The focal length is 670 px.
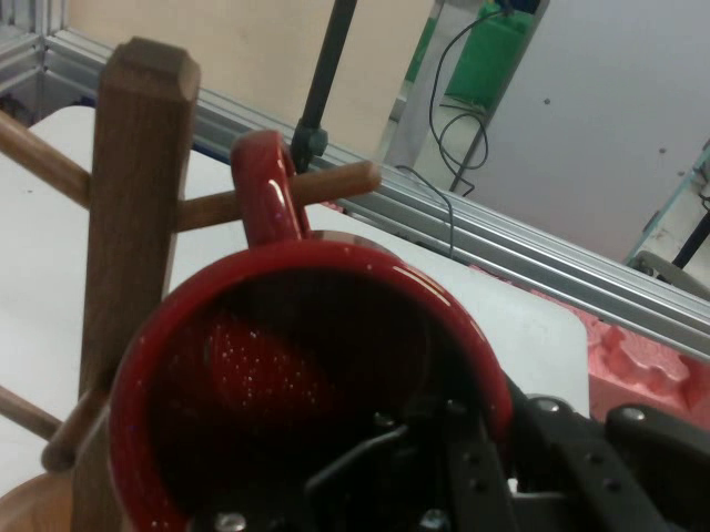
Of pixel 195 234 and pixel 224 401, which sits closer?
pixel 224 401

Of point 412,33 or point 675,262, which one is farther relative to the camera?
point 675,262

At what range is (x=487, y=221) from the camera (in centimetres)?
90.1

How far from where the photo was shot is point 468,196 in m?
1.099

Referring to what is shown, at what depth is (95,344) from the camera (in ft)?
0.691

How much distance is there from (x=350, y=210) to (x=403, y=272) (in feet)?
2.595

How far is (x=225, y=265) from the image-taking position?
0.466ft

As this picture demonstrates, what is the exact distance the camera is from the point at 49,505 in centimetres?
37.3

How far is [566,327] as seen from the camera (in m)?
0.671

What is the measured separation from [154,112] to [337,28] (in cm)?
54.9

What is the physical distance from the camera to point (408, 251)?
2.265 feet

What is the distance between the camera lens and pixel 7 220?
21.60 inches

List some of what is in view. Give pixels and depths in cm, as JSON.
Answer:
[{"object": "peg", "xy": [322, 186], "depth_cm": 18.1}]

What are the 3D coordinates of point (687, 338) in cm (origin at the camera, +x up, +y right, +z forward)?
(-9.9, 44.8, 91.6)

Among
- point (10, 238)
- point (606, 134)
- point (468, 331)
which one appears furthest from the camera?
point (606, 134)

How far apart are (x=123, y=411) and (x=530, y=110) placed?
3.130ft

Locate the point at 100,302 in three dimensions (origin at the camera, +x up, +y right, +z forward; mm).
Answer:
(-11, -76, 202)

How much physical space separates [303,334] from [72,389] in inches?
12.68
